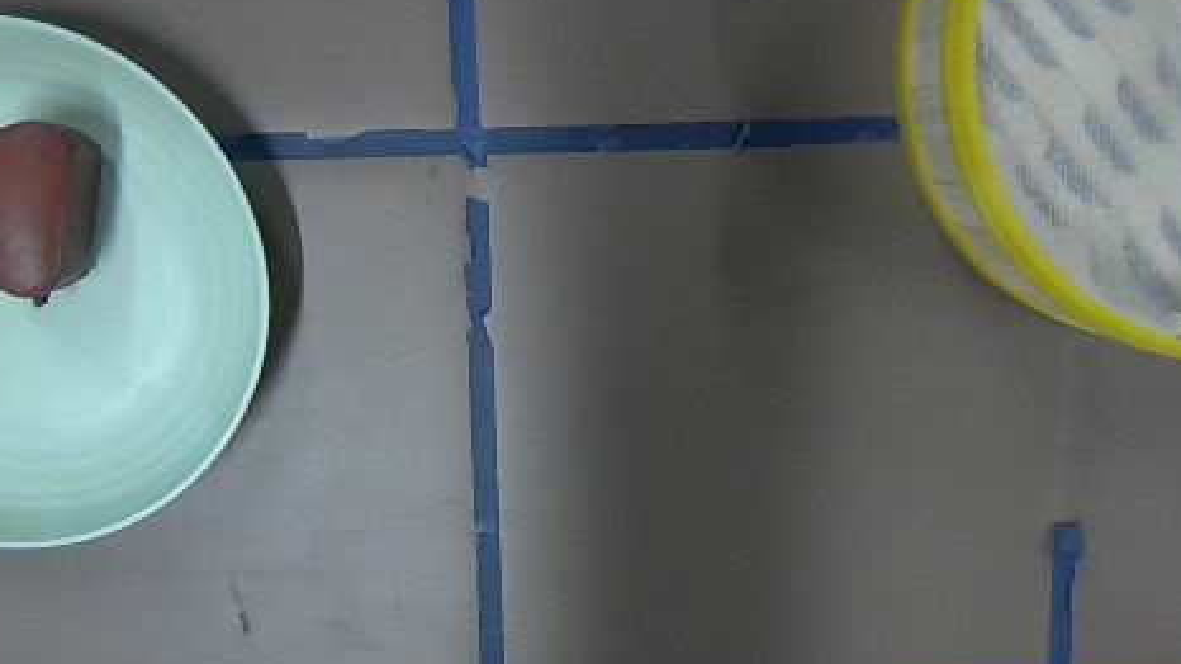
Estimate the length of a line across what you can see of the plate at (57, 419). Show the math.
True size: about 20.0 cm
Edges: (12, 19), (12, 546)
Apparent size = 546 - 19 = 527 px
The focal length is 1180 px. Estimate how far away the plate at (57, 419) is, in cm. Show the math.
Distance = focal length * true size / apparent size = 1180 * 20.0 / 527 = 44.8 cm
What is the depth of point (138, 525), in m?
0.48
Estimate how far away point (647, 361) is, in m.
0.47
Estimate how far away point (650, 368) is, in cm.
47.5
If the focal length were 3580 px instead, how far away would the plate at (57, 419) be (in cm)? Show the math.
Distance = focal length * true size / apparent size = 3580 * 20.0 / 527 = 135.9 cm
